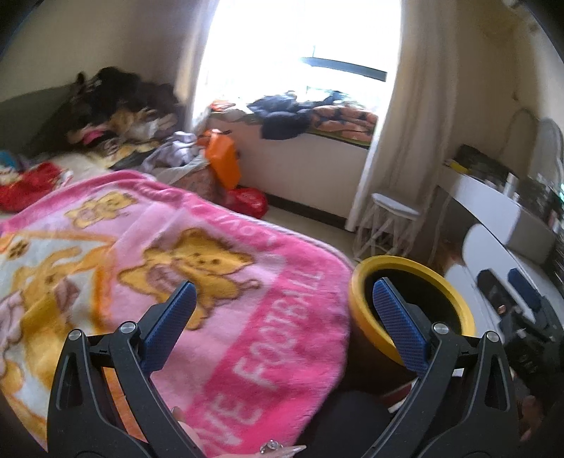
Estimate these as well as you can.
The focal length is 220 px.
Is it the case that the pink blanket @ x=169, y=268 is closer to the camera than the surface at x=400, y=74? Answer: yes
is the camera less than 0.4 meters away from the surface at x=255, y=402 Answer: yes
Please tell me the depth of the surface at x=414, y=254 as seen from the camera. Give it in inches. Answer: It's 55.8 inches away.
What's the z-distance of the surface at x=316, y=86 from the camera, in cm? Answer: Around 192.8 centimeters.
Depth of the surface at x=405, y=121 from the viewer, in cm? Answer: That's 109.9 centimeters.
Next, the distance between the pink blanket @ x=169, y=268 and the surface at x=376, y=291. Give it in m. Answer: Best guess: 0.312 meters.
